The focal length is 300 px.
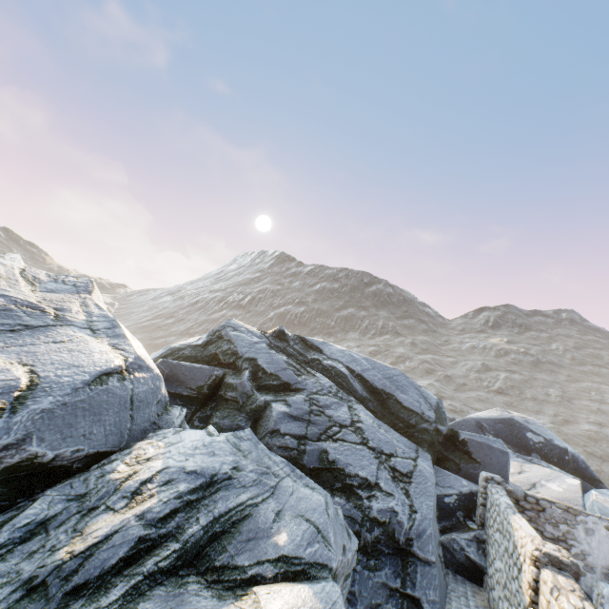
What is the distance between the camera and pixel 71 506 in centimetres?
535

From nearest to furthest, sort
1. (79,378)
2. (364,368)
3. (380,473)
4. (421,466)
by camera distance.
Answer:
1. (79,378)
2. (380,473)
3. (421,466)
4. (364,368)

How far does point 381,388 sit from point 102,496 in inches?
464

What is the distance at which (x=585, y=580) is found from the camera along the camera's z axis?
9.67 metres

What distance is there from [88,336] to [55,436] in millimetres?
3964

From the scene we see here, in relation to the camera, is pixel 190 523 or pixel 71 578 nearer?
pixel 71 578

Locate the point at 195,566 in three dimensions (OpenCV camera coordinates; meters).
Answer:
(-1.76, 4.22, 4.91)

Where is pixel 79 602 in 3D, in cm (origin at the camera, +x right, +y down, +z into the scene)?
(-299, 396, 404)

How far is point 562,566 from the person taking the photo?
548 centimetres

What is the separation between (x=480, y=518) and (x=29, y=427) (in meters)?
13.5

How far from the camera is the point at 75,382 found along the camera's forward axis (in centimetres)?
650

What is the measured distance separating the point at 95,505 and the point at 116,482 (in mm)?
473

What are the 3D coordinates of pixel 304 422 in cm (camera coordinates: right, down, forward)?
(-2, 413, 1070)

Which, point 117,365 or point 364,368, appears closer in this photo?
point 117,365

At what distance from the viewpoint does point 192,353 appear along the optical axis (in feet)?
50.4

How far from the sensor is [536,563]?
5641mm

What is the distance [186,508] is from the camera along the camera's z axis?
5586mm

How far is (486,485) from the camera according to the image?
35.9 feet

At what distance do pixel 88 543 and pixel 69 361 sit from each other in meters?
4.19

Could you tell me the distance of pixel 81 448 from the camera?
237 inches

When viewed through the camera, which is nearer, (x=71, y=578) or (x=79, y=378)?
(x=71, y=578)

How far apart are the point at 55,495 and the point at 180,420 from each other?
3.84 meters

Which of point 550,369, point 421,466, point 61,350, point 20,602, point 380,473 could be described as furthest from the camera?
point 550,369
